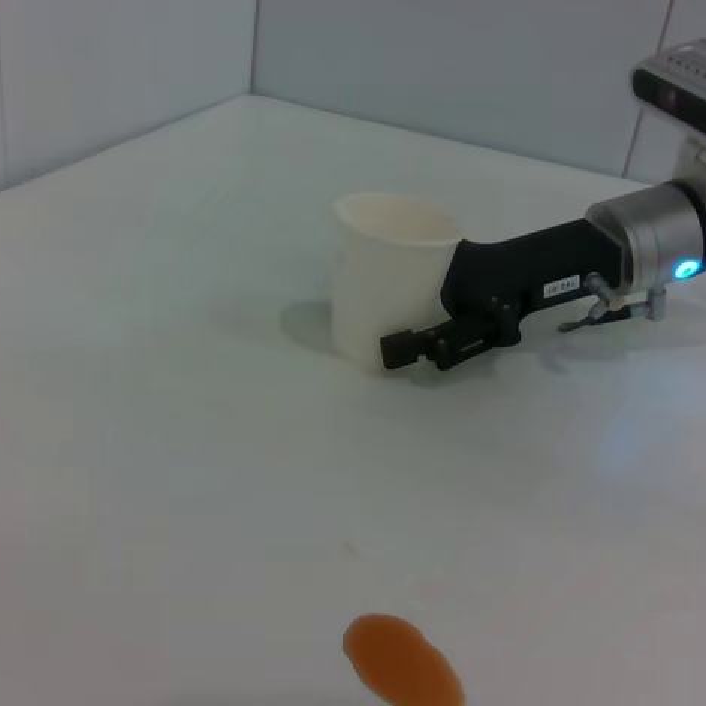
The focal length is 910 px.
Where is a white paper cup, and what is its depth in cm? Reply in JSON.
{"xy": [400, 241], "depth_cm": 46.1}
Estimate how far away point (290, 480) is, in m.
0.411
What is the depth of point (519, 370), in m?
0.521
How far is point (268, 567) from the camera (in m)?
0.362
